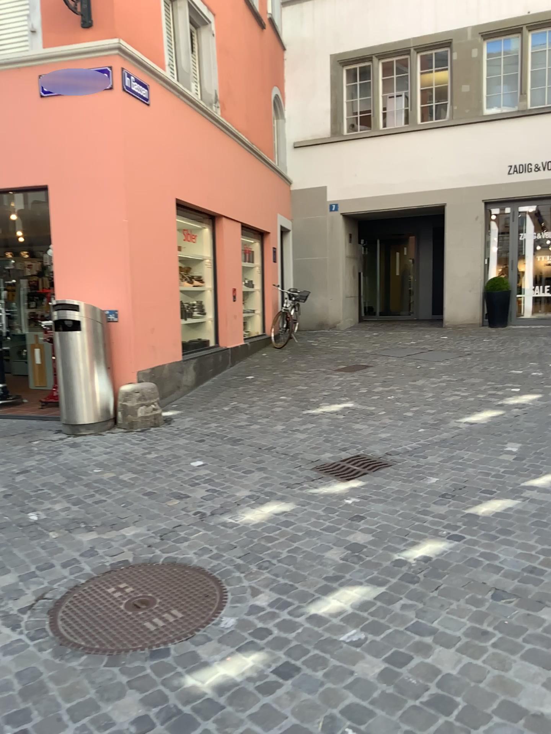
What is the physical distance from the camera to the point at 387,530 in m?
3.25

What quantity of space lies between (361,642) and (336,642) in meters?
0.10

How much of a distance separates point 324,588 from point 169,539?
102 centimetres

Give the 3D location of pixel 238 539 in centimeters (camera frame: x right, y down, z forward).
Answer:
(-21, 93, 326)

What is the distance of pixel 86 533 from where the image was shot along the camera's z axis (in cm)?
344

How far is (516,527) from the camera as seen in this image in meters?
3.20

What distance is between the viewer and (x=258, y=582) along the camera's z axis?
2.77 m

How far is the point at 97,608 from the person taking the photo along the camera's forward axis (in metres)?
2.63

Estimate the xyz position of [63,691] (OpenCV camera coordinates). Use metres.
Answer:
(-0.73, 1.12, 2.10)

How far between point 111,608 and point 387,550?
1.32 m

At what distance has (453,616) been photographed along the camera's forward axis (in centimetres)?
240

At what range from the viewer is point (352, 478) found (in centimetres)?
414

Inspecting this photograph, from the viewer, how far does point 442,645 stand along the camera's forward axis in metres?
2.21

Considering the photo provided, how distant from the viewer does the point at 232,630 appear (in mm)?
2400

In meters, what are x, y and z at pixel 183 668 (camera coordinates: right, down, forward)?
(-0.33, 1.09, 2.19)
